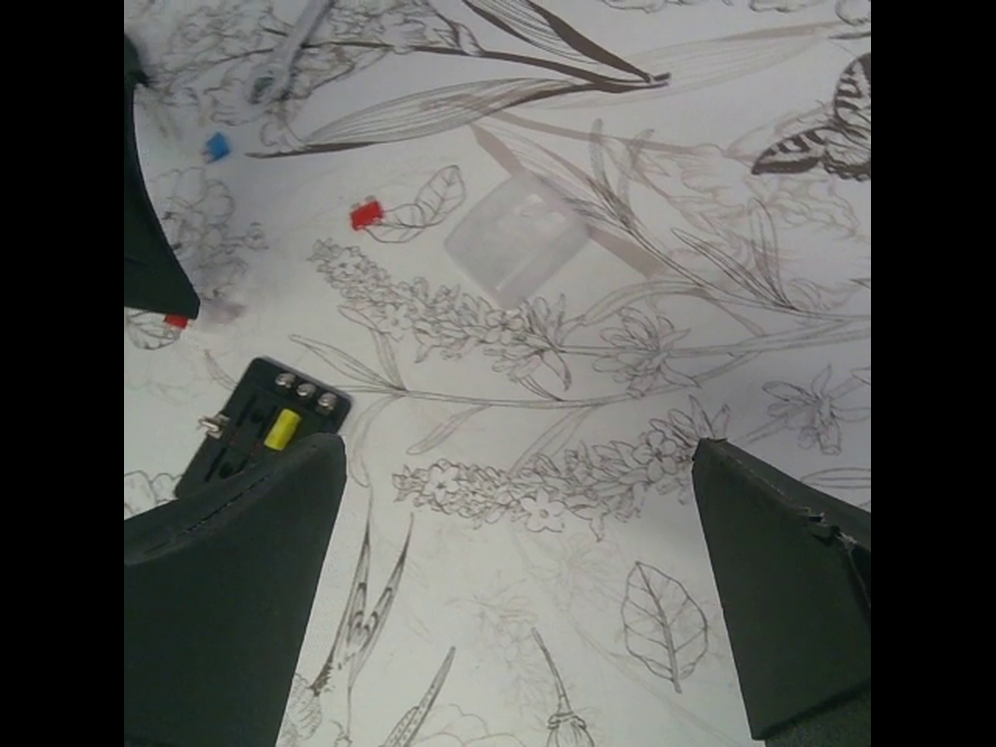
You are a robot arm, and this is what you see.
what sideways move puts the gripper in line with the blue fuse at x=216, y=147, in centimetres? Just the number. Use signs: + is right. -20.7
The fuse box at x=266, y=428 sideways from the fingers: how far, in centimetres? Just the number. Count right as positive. -12.4
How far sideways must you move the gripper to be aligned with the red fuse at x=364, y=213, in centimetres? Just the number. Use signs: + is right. -9.1
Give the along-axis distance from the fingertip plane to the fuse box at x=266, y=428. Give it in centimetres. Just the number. 9.2
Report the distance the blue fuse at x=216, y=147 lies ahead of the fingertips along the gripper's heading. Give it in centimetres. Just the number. 30.3
